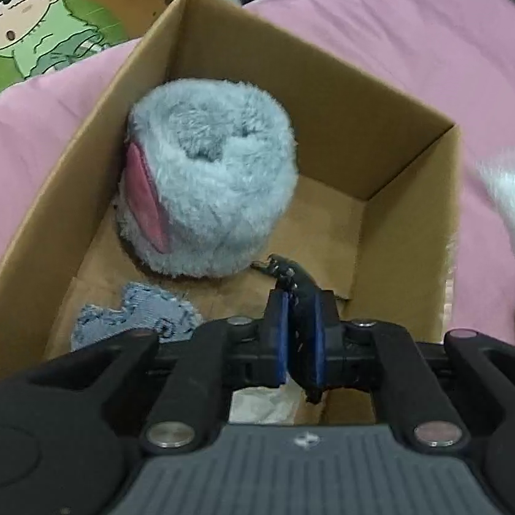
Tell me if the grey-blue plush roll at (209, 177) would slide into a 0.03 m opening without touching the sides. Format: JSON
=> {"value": false}
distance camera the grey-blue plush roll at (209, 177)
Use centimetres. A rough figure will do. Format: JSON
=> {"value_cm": 18}
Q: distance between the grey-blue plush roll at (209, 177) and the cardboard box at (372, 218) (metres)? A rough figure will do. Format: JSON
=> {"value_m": 0.12}
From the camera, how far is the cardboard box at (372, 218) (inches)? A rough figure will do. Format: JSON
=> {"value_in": 10}
